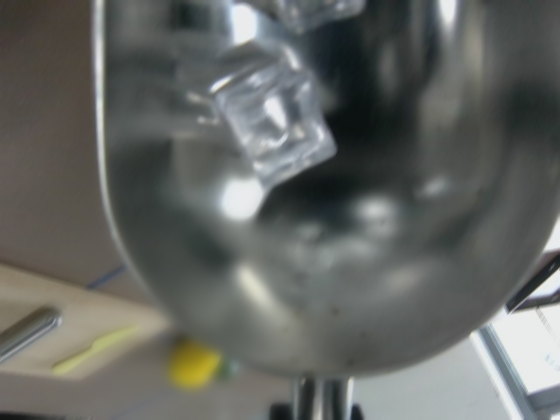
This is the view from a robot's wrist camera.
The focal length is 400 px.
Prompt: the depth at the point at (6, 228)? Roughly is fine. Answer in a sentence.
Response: The range from the camera to the point at (6, 228) is 16 inches.

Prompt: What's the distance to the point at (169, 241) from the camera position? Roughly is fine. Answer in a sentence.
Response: The point at (169, 241) is at a depth of 5 inches.

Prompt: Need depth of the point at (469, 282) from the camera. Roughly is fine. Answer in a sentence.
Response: The z-distance from the camera to the point at (469, 282) is 5 inches.

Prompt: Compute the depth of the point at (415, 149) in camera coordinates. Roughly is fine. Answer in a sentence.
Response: Looking through the camera, the point at (415, 149) is about 7 inches away.

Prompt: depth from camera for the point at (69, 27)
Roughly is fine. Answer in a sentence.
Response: The point at (69, 27) sits 10 inches from the camera.

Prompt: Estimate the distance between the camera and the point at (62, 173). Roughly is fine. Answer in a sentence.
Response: The image puts the point at (62, 173) at a depth of 14 inches.

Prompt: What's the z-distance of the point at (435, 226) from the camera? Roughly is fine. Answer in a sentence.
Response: The range from the camera to the point at (435, 226) is 6 inches.

